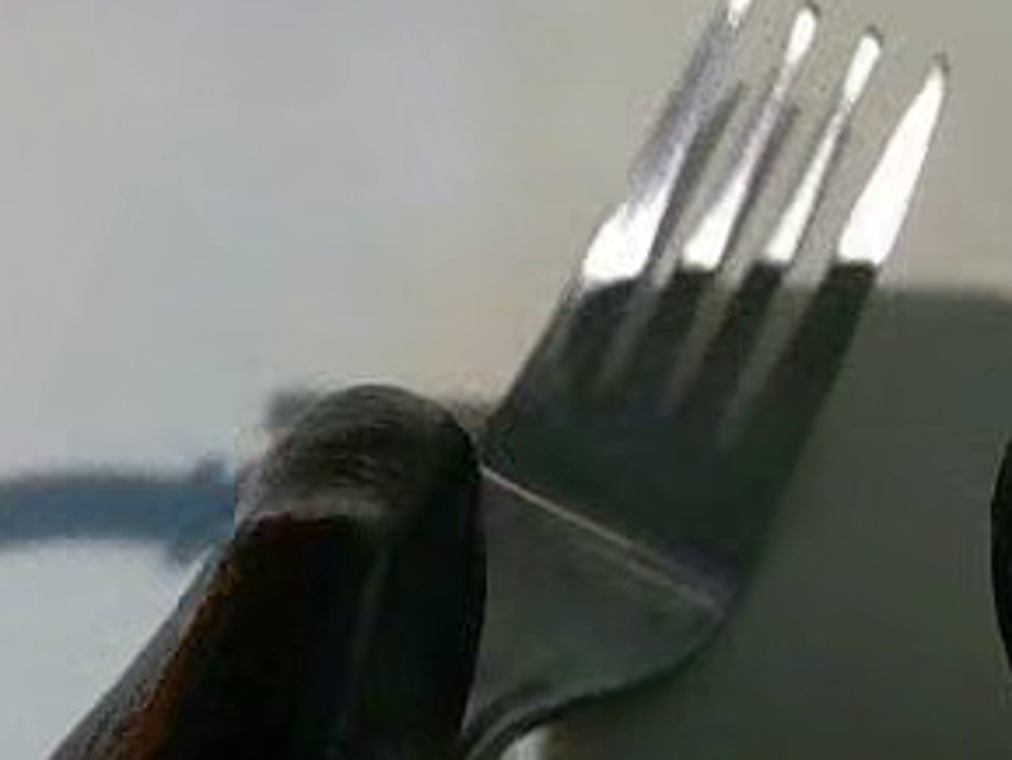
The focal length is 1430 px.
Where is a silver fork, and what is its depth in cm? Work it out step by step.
Location: (646, 439)
Edge pixels: (534, 353), (791, 464)
Apparent size = sqrt((791 - 534)^2 + (464 - 353)^2) = 280 px
True size ≈ 2.5 cm
Depth = focal length * true size / apparent size = 1430 * 2.5 / 280 = 12.8 cm
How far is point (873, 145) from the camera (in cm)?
15.0
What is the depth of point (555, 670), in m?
0.11
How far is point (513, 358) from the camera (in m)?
0.13
